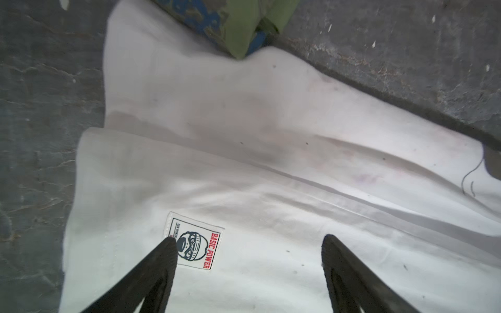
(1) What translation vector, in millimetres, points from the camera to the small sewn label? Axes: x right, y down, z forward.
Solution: [-40, 62, 135]
